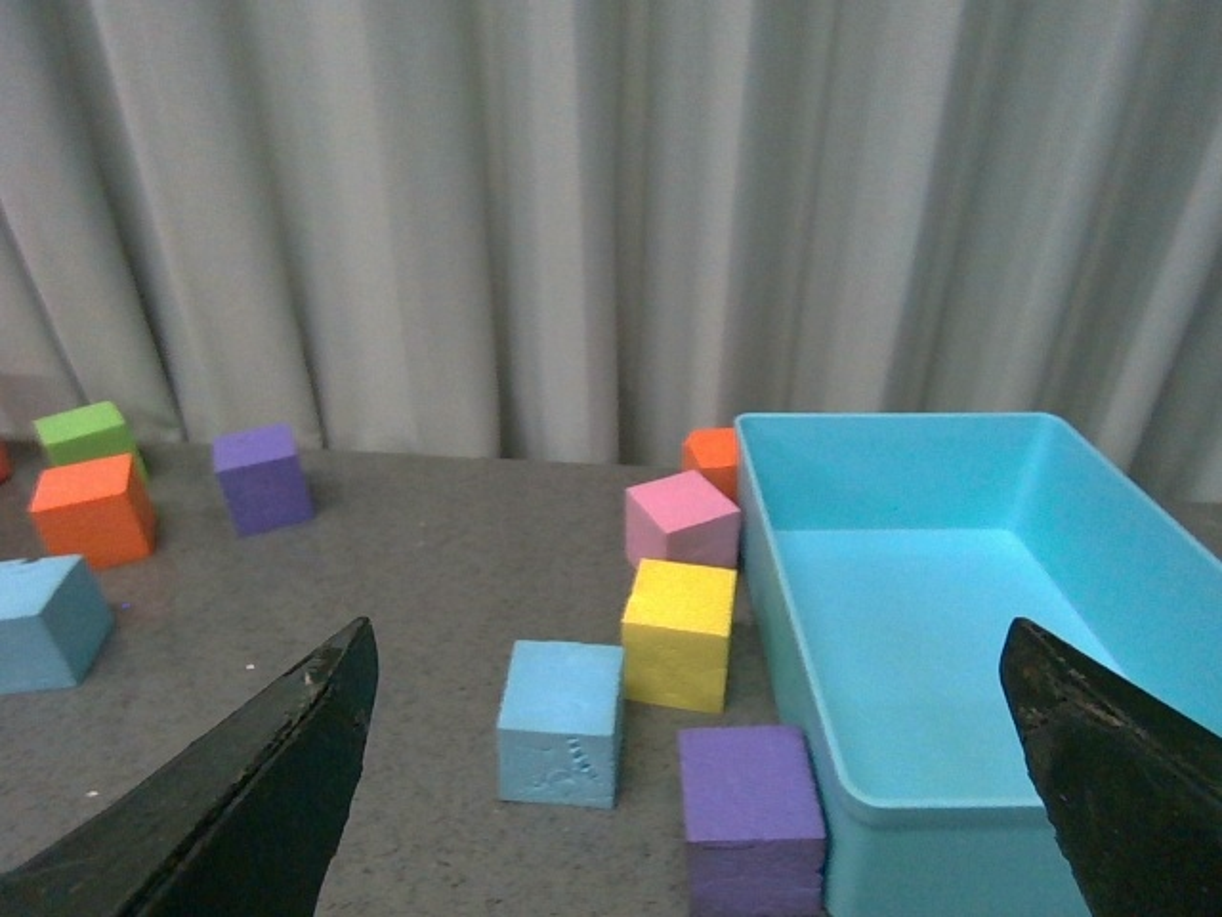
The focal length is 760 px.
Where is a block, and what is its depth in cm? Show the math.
Location: (562, 702)
Edge pixels: (554, 802), (566, 642)
Span in the image = √((566 − 554)² + (802 − 642)²) = 160 px
True span ≈ 8.2 cm
Distance = focal length × true span ÷ span in the image = 760 × 8.2 ÷ 160 = 38.9 cm
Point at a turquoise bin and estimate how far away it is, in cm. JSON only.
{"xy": [905, 533], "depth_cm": 60.3}
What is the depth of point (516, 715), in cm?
37.9
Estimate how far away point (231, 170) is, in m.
0.583
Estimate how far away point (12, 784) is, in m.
0.411
